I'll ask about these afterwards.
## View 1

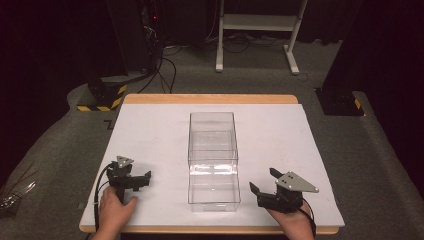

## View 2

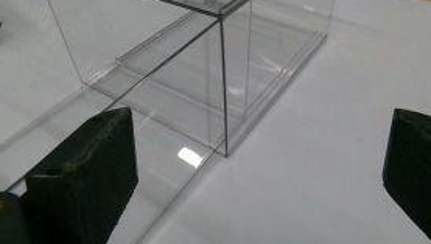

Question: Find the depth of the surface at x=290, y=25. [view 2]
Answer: 24.3 cm

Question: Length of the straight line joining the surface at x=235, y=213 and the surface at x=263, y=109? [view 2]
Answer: 9.0 cm

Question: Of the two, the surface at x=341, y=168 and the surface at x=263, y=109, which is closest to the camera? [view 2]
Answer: the surface at x=341, y=168

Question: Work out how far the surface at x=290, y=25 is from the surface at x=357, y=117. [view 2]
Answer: 9.2 cm

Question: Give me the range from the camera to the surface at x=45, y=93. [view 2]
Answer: 29.9 cm

